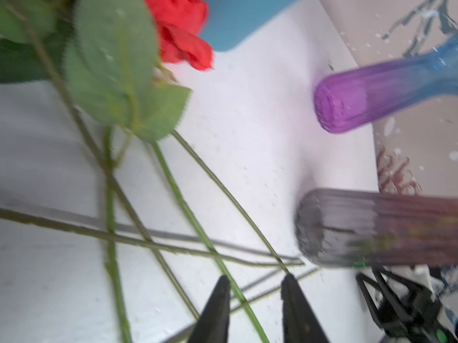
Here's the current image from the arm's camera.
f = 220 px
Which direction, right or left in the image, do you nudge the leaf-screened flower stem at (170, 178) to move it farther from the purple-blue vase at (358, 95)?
left

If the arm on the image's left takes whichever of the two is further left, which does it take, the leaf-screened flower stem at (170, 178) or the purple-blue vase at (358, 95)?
the leaf-screened flower stem

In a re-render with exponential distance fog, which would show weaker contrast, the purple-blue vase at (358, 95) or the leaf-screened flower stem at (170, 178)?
the purple-blue vase

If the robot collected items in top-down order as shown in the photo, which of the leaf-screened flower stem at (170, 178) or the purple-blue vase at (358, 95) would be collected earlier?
the purple-blue vase

